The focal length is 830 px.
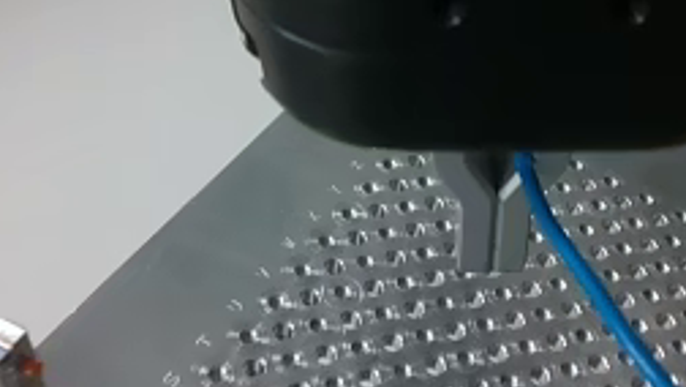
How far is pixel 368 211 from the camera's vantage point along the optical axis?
1.269 ft

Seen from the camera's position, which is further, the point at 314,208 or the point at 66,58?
the point at 66,58

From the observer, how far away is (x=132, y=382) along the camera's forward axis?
318 mm

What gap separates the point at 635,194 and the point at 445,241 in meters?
0.111

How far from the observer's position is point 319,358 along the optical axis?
0.337 metres

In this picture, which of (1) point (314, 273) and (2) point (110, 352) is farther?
(1) point (314, 273)

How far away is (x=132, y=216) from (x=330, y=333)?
0.111 metres

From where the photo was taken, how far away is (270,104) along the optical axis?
1.487 feet

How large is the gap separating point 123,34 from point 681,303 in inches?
12.99

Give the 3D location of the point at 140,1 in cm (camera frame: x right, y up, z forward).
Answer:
(-11.7, 11.2, 50.3)

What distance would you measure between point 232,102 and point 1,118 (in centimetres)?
11.0

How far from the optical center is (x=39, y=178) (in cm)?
39.8

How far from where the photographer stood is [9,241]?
0.370 meters

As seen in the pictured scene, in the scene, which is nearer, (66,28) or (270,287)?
(270,287)

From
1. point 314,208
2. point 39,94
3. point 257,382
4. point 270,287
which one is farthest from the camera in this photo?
point 39,94

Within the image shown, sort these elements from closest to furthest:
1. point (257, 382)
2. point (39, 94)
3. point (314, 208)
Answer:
point (257, 382)
point (314, 208)
point (39, 94)

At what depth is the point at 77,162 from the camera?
408 mm

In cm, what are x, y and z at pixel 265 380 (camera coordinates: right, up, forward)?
(-3.0, -7.2, 32.3)

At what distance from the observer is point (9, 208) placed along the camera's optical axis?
0.383 meters

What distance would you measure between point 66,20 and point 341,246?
22.3cm

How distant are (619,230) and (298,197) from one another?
15.8 cm

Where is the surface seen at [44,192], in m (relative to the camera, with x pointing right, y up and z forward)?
(-0.134, 0.000, 0.392)

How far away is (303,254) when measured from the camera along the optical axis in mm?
366
